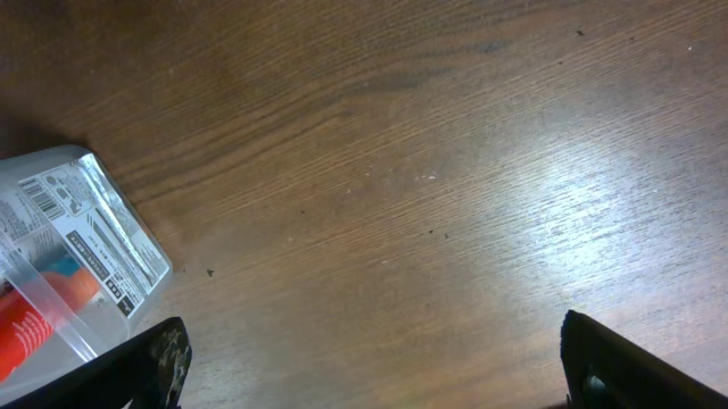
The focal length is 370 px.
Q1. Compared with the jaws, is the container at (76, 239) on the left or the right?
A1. left

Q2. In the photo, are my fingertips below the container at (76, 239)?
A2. yes

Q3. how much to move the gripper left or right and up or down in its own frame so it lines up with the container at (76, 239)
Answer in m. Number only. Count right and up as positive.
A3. [-0.152, -0.027]

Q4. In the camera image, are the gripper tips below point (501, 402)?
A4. no

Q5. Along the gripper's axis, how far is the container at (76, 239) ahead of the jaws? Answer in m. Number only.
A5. 0.096

